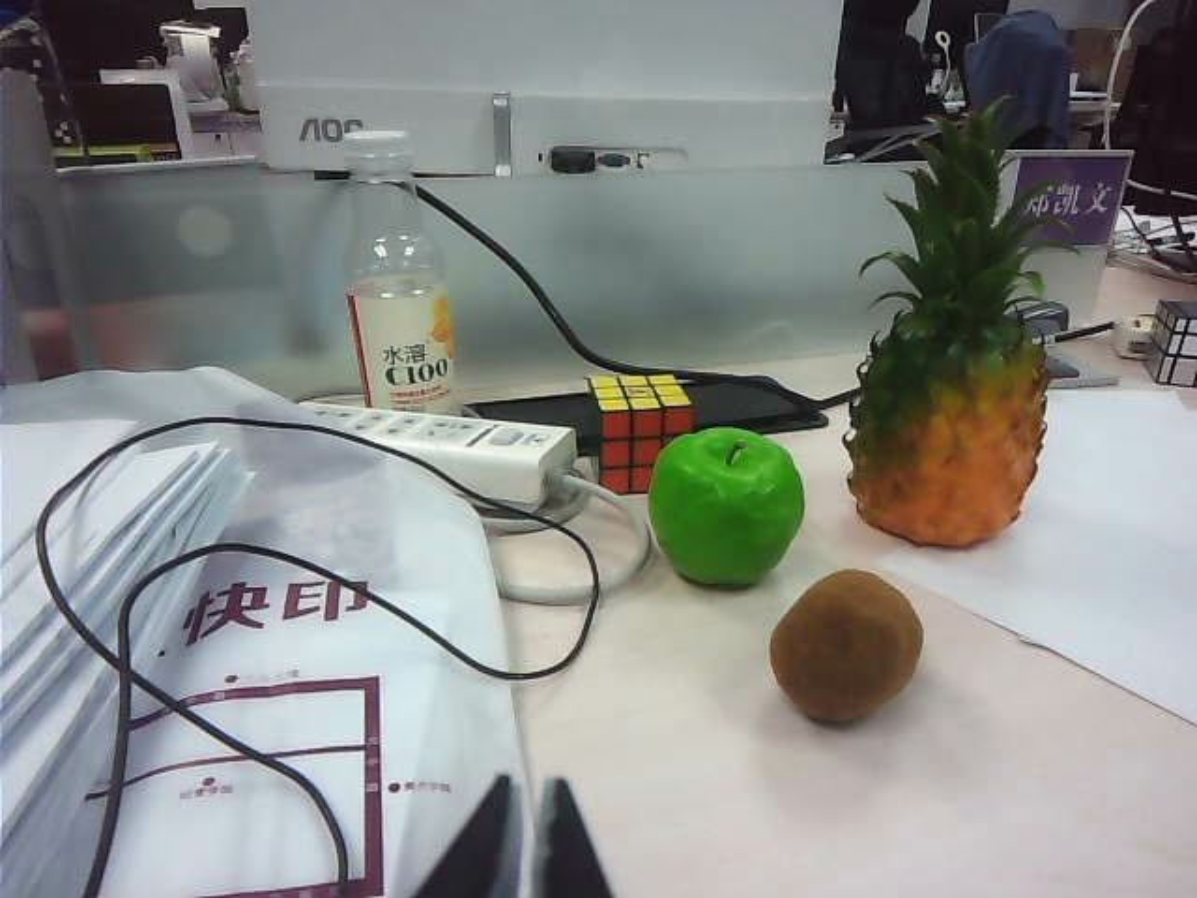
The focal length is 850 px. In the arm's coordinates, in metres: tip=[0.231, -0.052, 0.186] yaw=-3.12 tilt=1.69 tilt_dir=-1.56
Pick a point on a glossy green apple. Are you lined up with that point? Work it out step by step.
Glossy green apple: pixel (724, 504)
Going straight down, the gripper lands: below the image
Error right in the image ~ 0.055 m
Error up in the image ~ 0.287 m
Image right, in the arm's axes = (cos(yaw), sin(yaw)) = (cos(-3.12), sin(-3.12)) = (-1.000, -0.022)
Image up, in the arm's axes = (-sin(yaw), cos(yaw)) = (0.022, -1.000)
Move = error right * image right + error up * image up = 0.055 * (-1.000, -0.022) + 0.287 * (0.022, -1.000) = (-0.049, -0.288) m
Goal = tip + move = (0.231, -0.052) + (-0.049, -0.288) = (0.182, -0.340) m
Distance to move = sqrt((-0.049)**2 + (-0.288)**2) = 0.292 m
Lined up (within 0.02 m)? 0.292 >= 0.02, so no
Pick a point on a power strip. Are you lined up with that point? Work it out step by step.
Power strip: pixel (442, 444)
Going straight down, the gripper lands: below the image
Error right in the image ~ -0.096 m
Error up in the image ~ 0.380 m
Image right, in the arm's axes = (cos(yaw), sin(yaw)) = (cos(-3.12), sin(-3.12)) = (-1.000, -0.022)
Image up, in the arm's axes = (-sin(yaw), cos(yaw)) = (0.022, -1.000)
Move = error right * image right + error up * image up = -0.096 * (-1.000, -0.022) + 0.380 * (0.022, -1.000) = (0.104, -0.378) m
Goal = tip + move = (0.231, -0.052) + (0.104, -0.378) = (0.335, -0.430) m
Distance to move = sqrt(0.104**2 + (-0.378)**2) = 0.392 m
Lined up (within 0.02 m)? 0.392 >= 0.02, so no
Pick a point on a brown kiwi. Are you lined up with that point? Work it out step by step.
Brown kiwi: pixel (844, 644)
Going straight down, the gripper lands: below the image
Error right in the image ~ 0.091 m
Error up in the image ~ 0.200 m
Image right, in the arm's axes = (cos(yaw), sin(yaw)) = (cos(-3.12), sin(-3.12)) = (-1.000, -0.022)
Image up, in the arm's axes = (-sin(yaw), cos(yaw)) = (0.022, -1.000)
Move = error right * image right + error up * image up = 0.091 * (-1.000, -0.022) + 0.200 * (0.022, -1.000) = (-0.087, -0.202) m
Goal = tip + move = (0.231, -0.052) + (-0.087, -0.202) = (0.144, -0.254) m
Distance to move = sqrt((-0.087)**2 + (-0.202)**2) = 0.220 m
Lined up (within 0.02 m)? 0.220 >= 0.02, so no
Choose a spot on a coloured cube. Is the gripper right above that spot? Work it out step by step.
Coloured cube: pixel (640, 433)
Going straight down, the gripper lands: below the image
Error right in the image ~ 0.019 m
Error up in the image ~ 0.400 m
Image right, in the arm's axes = (cos(yaw), sin(yaw)) = (cos(-3.12), sin(-3.12)) = (-1.000, -0.022)
Image up, in the arm's axes = (-sin(yaw), cos(yaw)) = (0.022, -1.000)
Move = error right * image right + error up * image up = 0.019 * (-1.000, -0.022) + 0.400 * (0.022, -1.000) = (-0.010, -0.400) m
Goal = tip + move = (0.231, -0.052) + (-0.010, -0.400) = (0.221, -0.452) m
Distance to move = sqrt((-0.010)**2 + (-0.400)**2) = 0.400 m
Lined up (within 0.02 m)? 0.400 >= 0.02, so no
